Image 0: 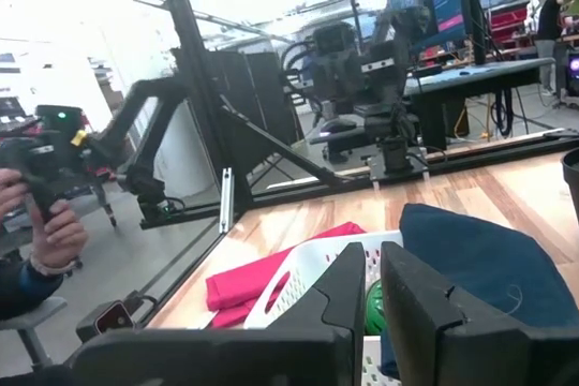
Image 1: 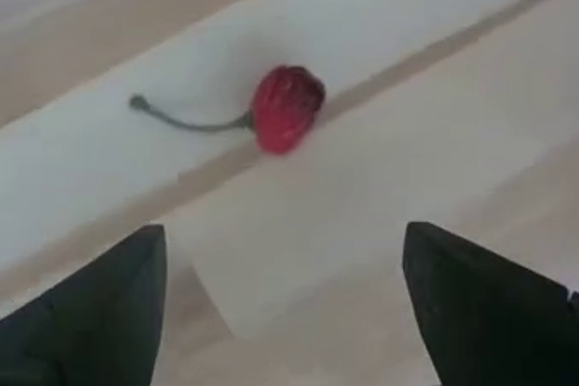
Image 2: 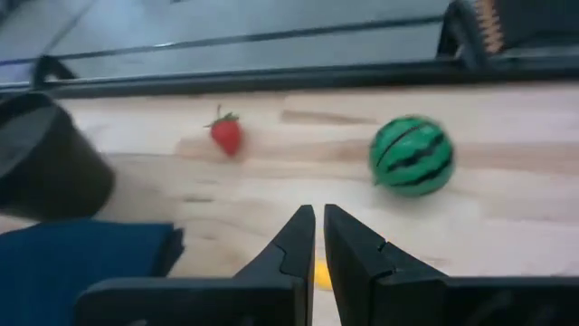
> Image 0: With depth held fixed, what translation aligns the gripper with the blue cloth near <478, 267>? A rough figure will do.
Shift it 101mm right and 95mm down.
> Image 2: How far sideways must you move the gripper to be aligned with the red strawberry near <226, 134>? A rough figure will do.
Best guess: 76mm left.
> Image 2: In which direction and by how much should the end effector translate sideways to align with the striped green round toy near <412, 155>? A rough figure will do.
Just about 73mm right.
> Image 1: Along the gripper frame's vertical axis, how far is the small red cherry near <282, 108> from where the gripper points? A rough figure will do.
14mm up in the wrist view.
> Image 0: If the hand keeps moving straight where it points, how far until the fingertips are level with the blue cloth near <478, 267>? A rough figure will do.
142mm along the approach axis.
